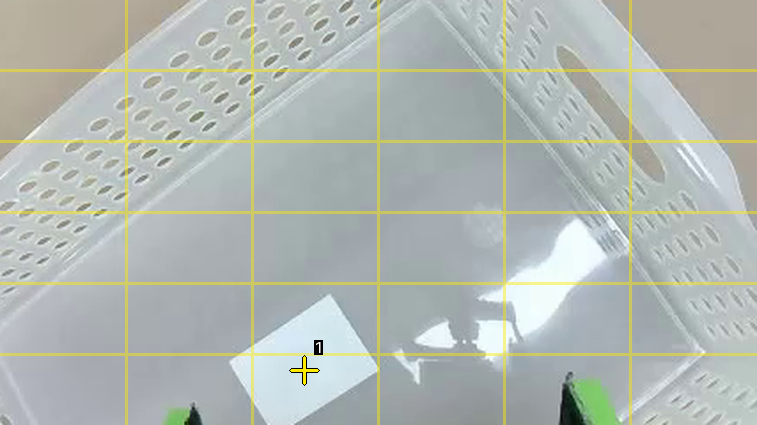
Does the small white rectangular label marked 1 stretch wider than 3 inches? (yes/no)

No.

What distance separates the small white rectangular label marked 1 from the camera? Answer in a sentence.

I'd estimate 9.6 inches.

